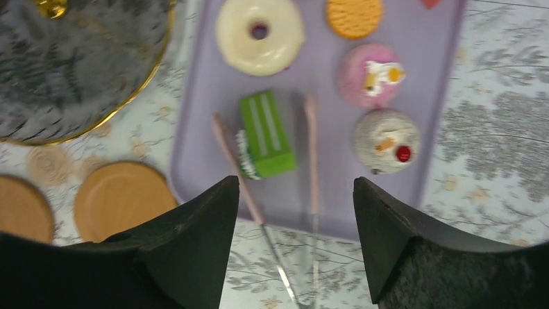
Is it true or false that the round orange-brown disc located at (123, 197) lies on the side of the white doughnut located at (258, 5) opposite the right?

true

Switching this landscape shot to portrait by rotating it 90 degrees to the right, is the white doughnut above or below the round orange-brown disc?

below

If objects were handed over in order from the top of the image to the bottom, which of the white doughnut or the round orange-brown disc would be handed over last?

the round orange-brown disc

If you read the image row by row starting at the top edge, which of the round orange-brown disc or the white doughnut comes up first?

the white doughnut

